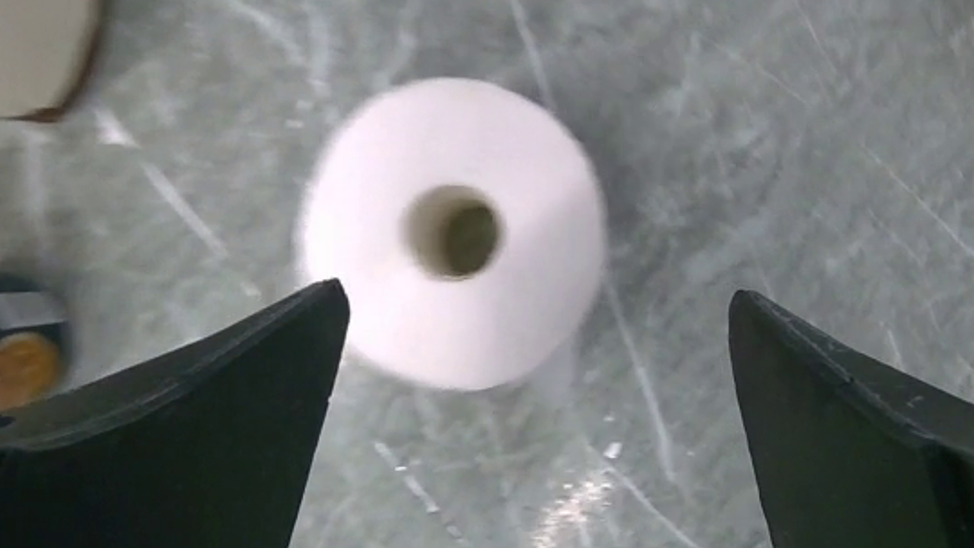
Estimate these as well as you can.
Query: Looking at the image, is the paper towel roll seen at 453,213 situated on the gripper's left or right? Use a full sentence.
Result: To grasp the paper towel roll seen at 453,213, the jaws have to slide left.
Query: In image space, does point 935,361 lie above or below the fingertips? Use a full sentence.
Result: Point 935,361 appears below the fingertips in the image.
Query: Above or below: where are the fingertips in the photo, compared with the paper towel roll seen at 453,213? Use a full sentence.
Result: The fingertips appear below the paper towel roll seen at 453,213 in the photo.
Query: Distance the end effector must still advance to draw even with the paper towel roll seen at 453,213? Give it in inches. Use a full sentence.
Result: Along the gripper's pointing direction, the paper towel roll seen at 453,213 lies ahead of the fingertips by 3.7in.
